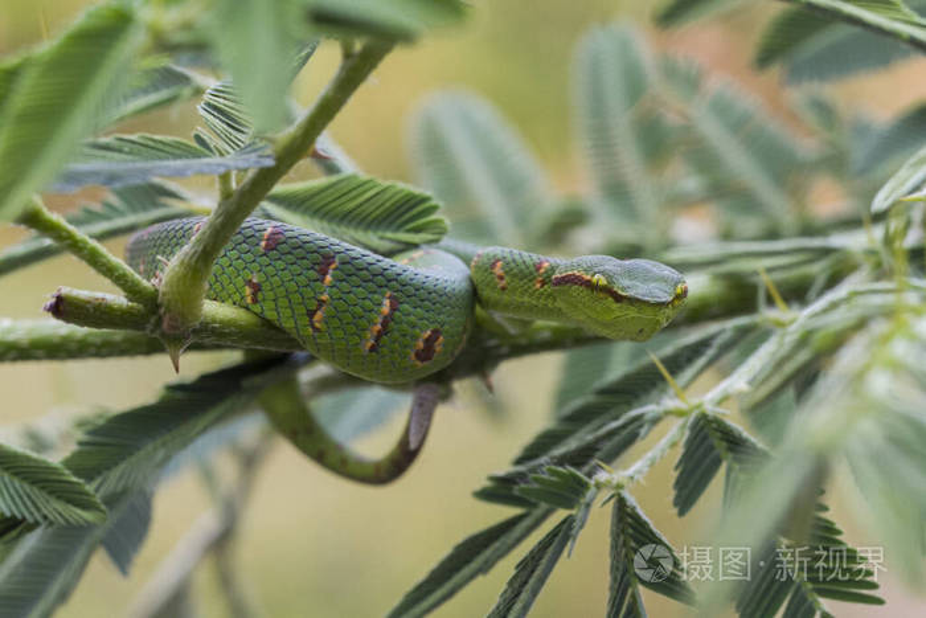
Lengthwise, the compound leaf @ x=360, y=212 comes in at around 4.3 cm.
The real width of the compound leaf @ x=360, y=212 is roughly 1.6 cm.
